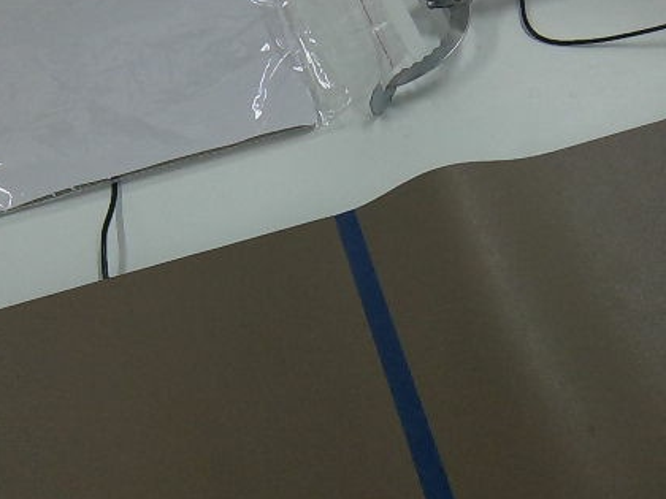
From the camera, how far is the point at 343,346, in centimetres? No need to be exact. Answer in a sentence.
In camera coordinates, the point at 343,346 has a depth of 31 cm.

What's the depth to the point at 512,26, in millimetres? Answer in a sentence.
The depth of the point at 512,26 is 564 mm.

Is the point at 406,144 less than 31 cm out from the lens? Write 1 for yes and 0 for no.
0

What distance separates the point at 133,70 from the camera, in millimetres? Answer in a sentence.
The distance from the camera to the point at 133,70 is 583 mm.

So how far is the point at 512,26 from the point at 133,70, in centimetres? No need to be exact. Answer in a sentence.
A straight line from the point at 512,26 to the point at 133,70 would be 29 cm long.

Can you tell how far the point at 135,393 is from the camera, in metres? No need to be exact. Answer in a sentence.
Along the camera's viewing axis, the point at 135,393 is 0.31 m out.

